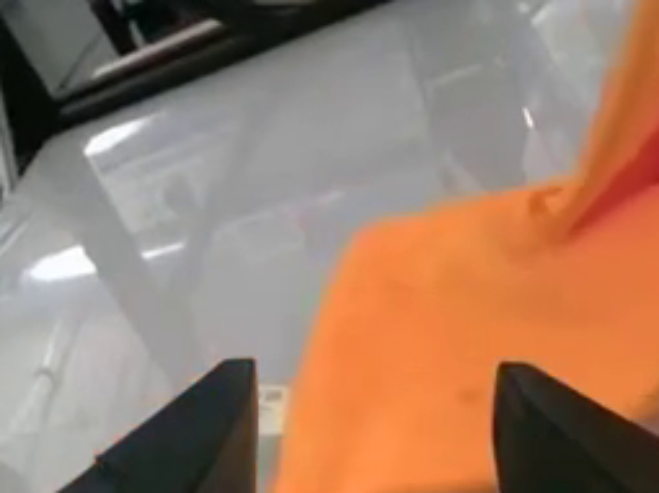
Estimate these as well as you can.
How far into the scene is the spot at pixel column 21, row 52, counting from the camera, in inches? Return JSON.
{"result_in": 27.6}
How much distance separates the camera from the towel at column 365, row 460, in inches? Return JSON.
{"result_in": 11.2}
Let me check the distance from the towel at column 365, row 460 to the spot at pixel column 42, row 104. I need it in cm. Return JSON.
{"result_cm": 54.6}
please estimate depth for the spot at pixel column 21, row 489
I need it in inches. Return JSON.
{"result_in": 13.7}
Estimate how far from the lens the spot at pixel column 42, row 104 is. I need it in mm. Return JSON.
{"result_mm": 722}
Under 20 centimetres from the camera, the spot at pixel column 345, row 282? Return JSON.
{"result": false}
